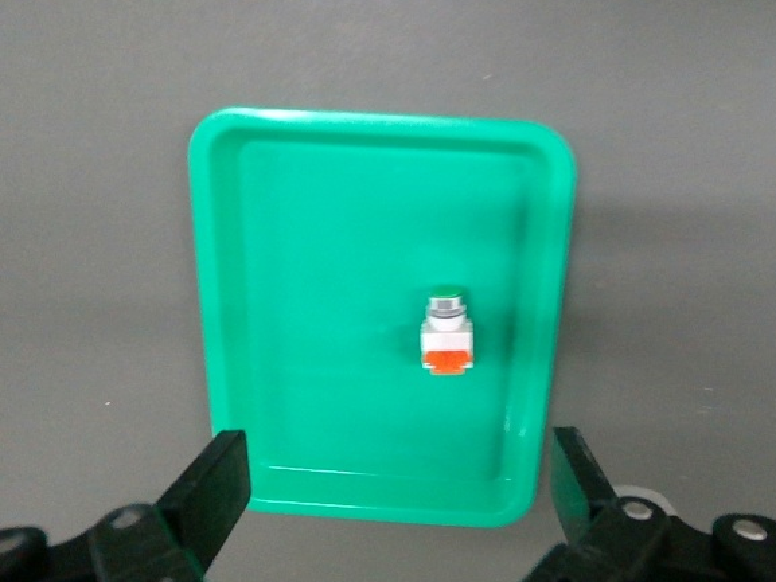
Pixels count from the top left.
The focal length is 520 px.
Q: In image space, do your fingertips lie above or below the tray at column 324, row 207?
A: In the picture, the fingertips are below the tray at column 324, row 207.
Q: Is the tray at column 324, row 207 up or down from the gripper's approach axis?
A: It's up in the gripper's frame.
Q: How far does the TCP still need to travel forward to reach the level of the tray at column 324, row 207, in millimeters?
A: Roughly 231 millimeters ahead of the tips.
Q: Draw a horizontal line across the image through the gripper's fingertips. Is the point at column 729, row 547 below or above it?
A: The point at column 729, row 547 appears below the gripper's fingertips in the image.
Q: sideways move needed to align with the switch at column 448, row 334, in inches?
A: It's 0.8 inches right.
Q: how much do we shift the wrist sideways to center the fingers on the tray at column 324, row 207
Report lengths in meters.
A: Maybe 0.072 meters left.
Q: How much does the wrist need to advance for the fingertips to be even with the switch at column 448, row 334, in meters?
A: Estimated 0.218 meters.
